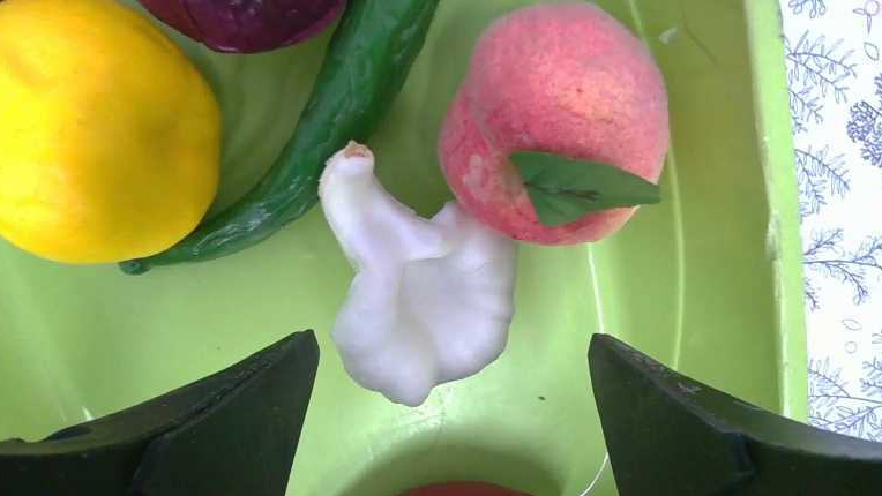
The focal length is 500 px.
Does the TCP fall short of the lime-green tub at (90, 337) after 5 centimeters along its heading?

no

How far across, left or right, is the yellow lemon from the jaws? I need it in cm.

left: 9.2 centimeters

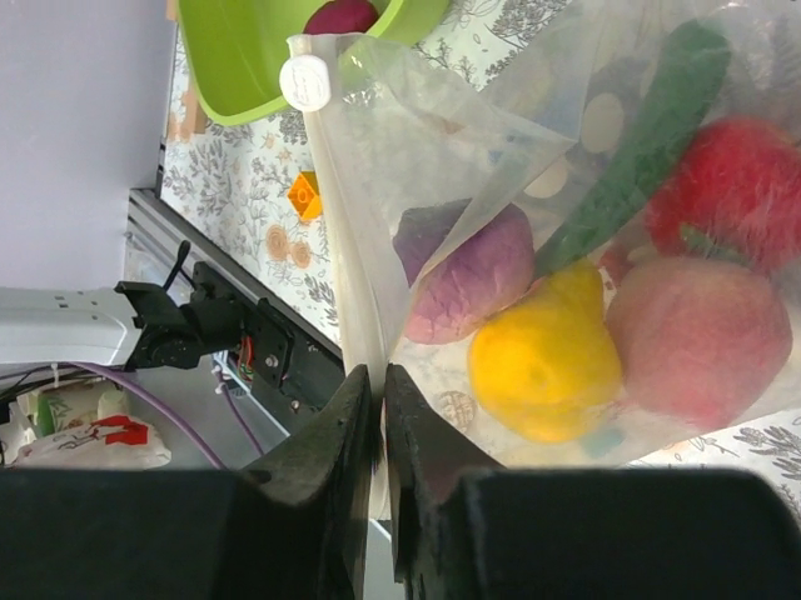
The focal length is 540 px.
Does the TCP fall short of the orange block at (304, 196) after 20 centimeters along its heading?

yes

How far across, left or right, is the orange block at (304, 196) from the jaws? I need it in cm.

left: 7.1 centimeters

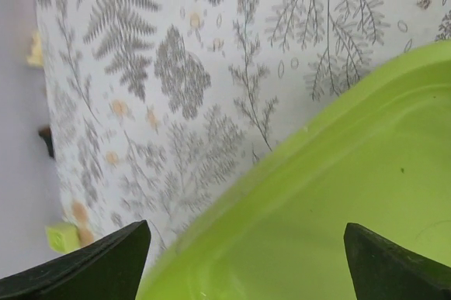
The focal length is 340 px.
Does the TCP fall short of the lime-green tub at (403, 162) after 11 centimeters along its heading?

no

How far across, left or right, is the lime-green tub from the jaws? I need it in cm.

right: 10.6 centimeters

